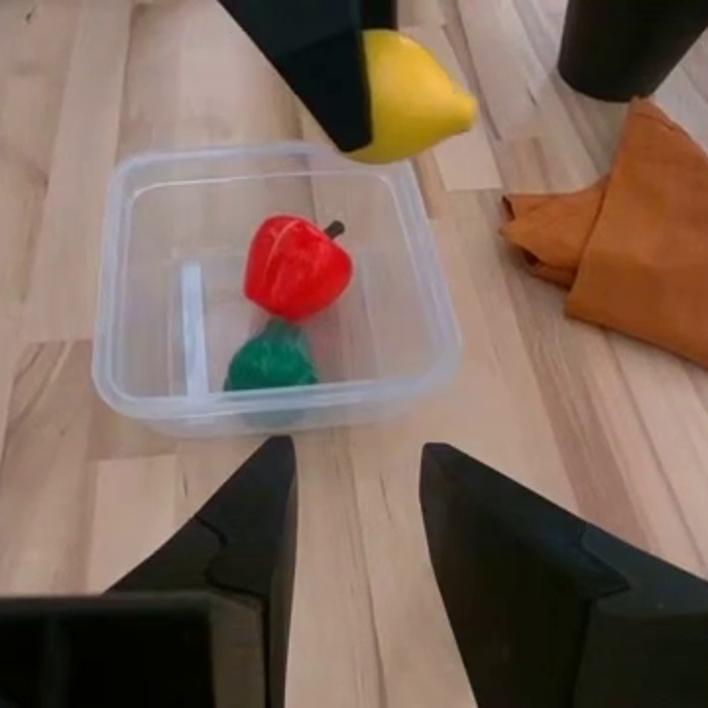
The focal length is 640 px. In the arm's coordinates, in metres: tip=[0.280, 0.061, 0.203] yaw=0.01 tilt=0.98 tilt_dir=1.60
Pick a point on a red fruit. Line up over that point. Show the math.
Red fruit: pixel (295, 264)
Going straight down, the gripper lands at: (331, 678)
Gap right in the image ≈ -0.015 m
Gap up in the image ≈ 0.196 m
Image right, in the arm's axes = (cos(yaw), sin(yaw)) = (cos(0.01), sin(0.01)) = (1.000, 0.010)
Image up, in the arm's axes = (-sin(yaw), cos(yaw)) = (-0.010, 1.000)
Move = gap right × image right + gap up × image up = -0.015 × (1.000, 0.010) + 0.196 × (-0.010, 1.000) = (-0.017, 0.196) m
Goal = tip + move = (0.280, 0.061) + (-0.017, 0.196) = (0.263, 0.257) m
Length of the move = √((-0.017)² + 0.196²) = 0.197 m
Lined up to begin with (within 0.02 m)? 0.197 ≥ 0.02, so no
